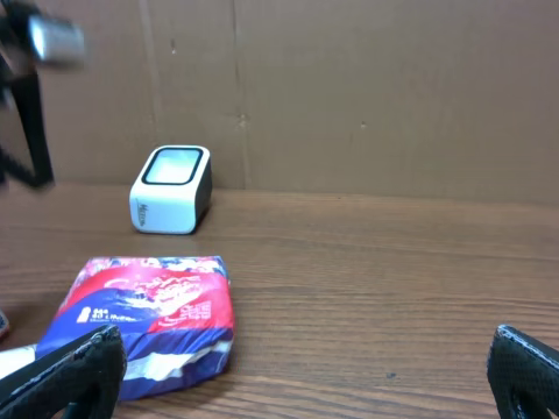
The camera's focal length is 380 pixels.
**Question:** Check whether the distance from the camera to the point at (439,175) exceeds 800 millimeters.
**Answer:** Nope

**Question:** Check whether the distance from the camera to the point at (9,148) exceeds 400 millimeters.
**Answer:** Nope

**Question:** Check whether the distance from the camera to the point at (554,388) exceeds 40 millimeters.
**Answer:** Yep

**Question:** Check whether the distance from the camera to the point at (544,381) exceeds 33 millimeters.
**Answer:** Yep

